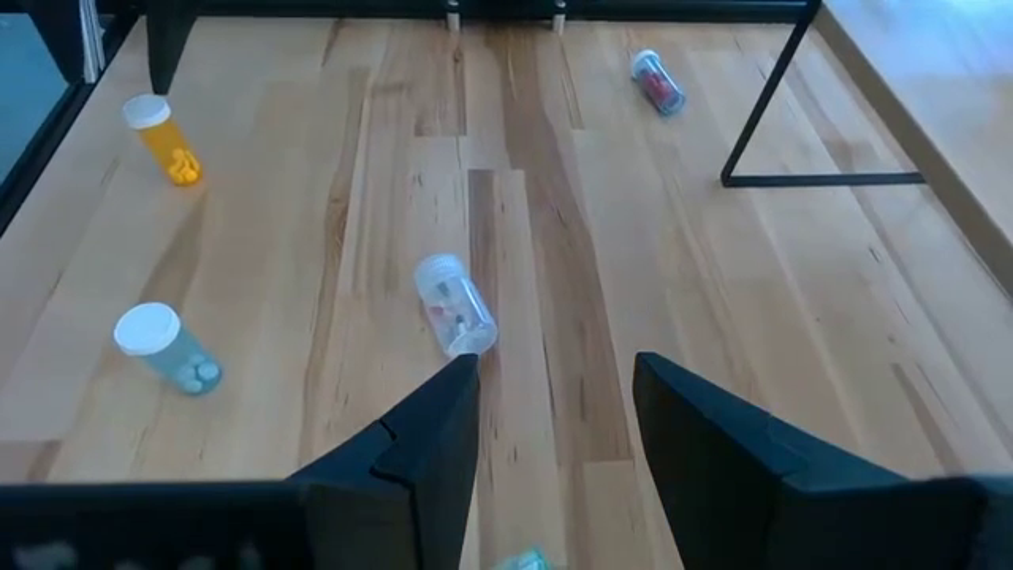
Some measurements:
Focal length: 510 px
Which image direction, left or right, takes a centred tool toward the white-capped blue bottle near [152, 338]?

Left

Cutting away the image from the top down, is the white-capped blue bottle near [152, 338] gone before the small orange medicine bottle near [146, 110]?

No

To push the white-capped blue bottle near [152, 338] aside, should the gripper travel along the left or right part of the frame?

Left

